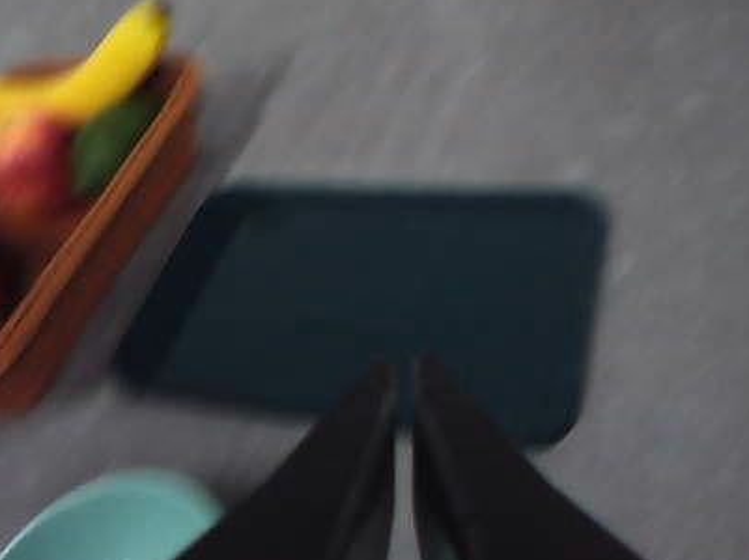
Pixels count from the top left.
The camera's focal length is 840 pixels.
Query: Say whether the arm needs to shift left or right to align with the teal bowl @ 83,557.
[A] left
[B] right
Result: A
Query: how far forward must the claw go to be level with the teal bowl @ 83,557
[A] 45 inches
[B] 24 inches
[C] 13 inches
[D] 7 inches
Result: D
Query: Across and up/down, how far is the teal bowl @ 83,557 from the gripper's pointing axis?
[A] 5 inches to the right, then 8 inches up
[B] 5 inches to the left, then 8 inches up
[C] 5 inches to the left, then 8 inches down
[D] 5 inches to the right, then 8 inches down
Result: C
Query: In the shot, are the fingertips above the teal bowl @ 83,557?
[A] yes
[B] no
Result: A
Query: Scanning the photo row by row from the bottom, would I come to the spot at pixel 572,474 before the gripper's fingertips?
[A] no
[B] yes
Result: B
